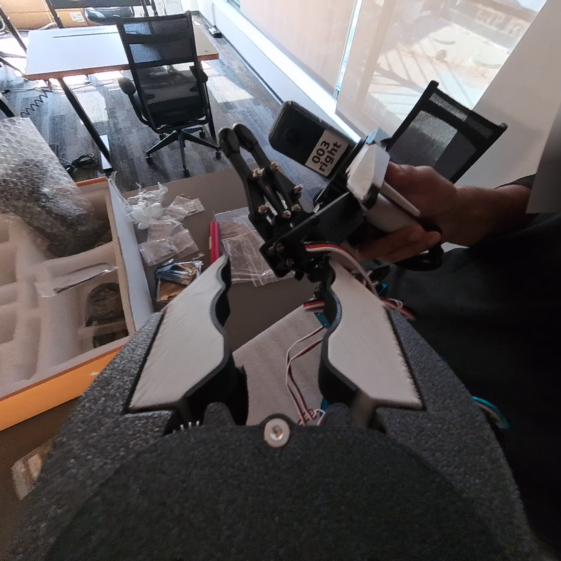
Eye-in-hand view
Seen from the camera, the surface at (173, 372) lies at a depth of 6.8 cm.
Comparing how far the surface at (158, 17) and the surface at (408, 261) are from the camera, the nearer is the surface at (408, 261).
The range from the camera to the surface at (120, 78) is 167.7 cm.
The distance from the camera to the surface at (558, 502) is 20.4 cm.
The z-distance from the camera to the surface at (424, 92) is 117.2 cm.
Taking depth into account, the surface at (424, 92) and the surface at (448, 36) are 42.8 cm apart.
